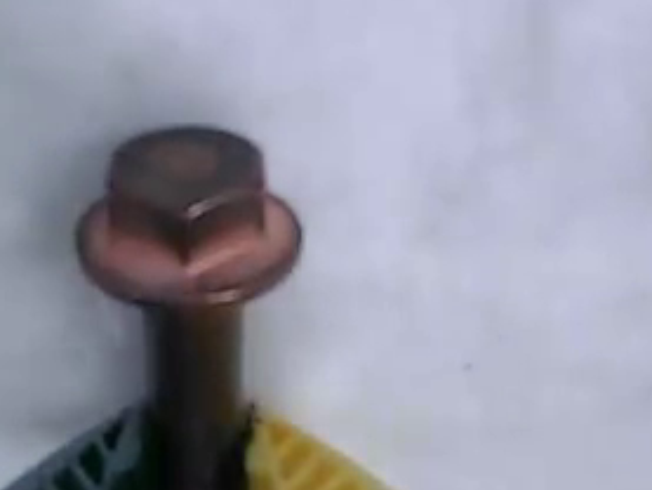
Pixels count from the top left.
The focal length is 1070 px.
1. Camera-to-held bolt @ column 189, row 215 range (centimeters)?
9.0 cm.
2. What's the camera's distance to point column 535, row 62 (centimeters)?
9.2 cm.
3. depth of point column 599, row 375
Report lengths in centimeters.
11.2 cm.
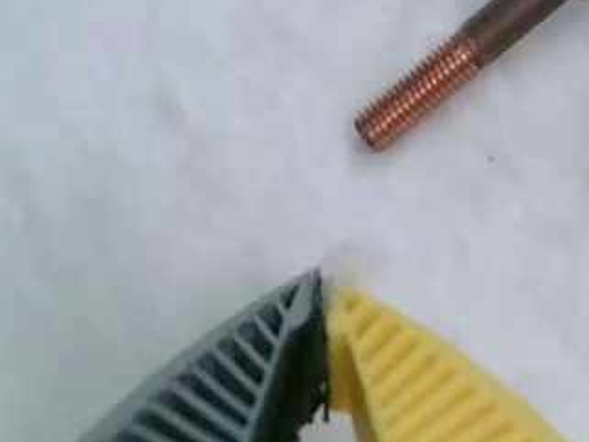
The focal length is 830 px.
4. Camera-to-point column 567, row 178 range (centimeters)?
14.8 cm.
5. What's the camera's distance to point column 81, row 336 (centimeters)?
17.7 cm.
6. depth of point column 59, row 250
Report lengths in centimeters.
18.3 cm.
